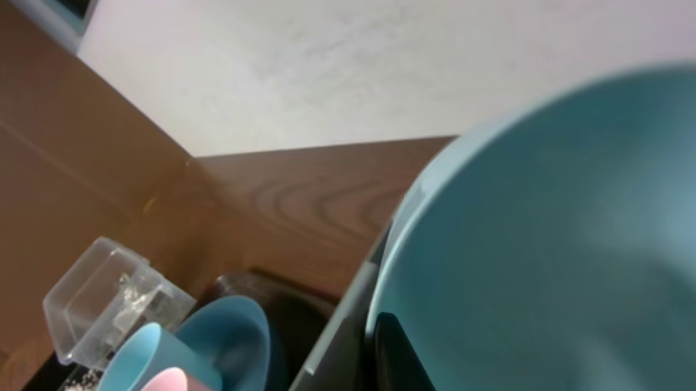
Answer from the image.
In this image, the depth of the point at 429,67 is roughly 38.2 cm.
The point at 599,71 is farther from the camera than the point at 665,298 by 17.0 cm.
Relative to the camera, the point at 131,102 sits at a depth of 103.1 cm.
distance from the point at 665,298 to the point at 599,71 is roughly 22.6 cm
